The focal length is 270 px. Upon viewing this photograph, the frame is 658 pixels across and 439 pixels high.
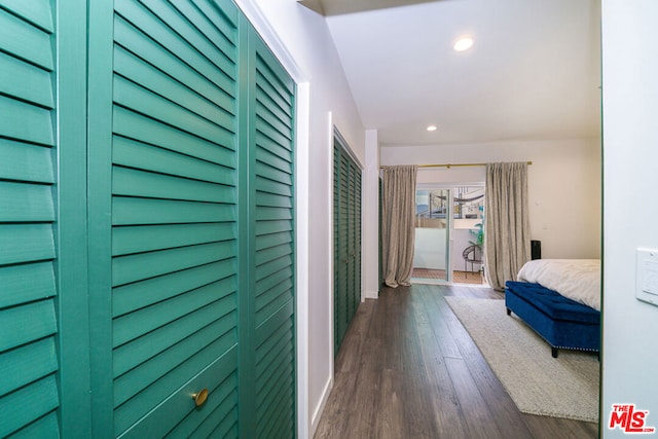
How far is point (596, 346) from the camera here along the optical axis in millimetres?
2303

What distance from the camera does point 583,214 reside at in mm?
4598

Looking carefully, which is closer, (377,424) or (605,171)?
(605,171)

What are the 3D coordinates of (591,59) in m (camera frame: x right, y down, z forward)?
(2.23, -1.36, 2.27)

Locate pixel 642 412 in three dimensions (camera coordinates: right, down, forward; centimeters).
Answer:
(88, 54, 75)

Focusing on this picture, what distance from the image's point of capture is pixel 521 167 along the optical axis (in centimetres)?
466

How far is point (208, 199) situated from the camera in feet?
2.40

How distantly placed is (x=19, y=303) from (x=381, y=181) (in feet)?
16.0

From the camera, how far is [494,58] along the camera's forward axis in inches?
90.3

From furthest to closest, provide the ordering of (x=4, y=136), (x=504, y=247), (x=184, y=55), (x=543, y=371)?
(x=504, y=247) > (x=543, y=371) > (x=184, y=55) > (x=4, y=136)

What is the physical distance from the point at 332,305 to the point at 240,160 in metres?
1.46

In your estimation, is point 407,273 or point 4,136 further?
point 407,273

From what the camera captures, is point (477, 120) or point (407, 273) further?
point (407, 273)

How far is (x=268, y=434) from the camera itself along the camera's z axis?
109 cm

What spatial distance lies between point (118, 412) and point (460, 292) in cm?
487

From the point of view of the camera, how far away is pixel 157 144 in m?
0.58

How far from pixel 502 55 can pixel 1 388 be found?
3.12 meters

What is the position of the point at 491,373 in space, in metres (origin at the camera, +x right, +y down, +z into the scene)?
(1.34, 1.27, 2.19)

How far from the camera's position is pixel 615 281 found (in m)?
0.84

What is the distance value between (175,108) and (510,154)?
560cm

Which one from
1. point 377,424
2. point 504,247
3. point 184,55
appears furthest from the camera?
point 504,247

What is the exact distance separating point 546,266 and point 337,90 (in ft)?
10.2

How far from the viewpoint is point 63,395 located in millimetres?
410
